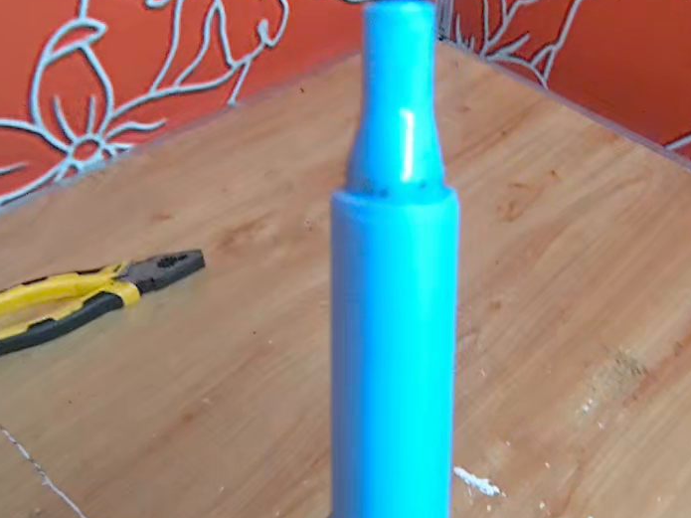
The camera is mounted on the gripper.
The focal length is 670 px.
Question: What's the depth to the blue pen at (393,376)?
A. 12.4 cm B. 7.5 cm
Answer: B.

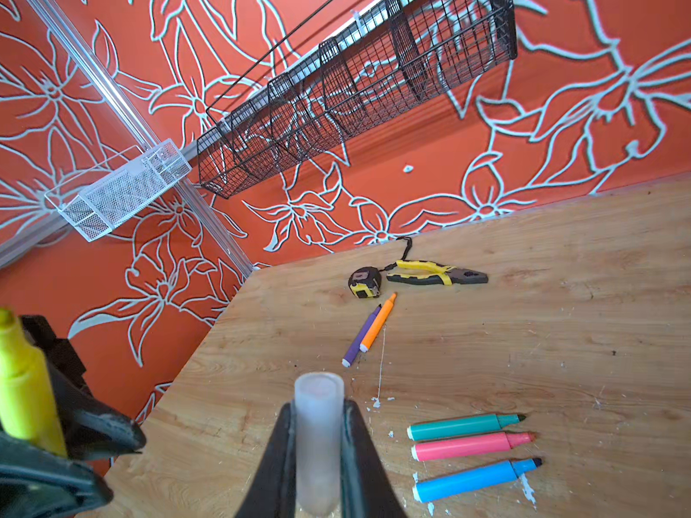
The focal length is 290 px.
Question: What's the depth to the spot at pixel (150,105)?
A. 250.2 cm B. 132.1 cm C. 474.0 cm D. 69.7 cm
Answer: D.

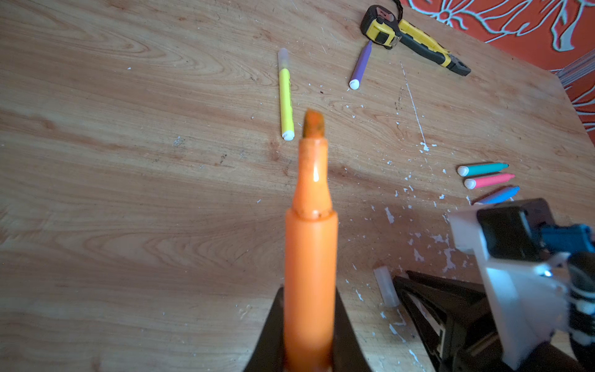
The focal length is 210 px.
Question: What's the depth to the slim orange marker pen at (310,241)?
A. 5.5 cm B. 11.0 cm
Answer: A.

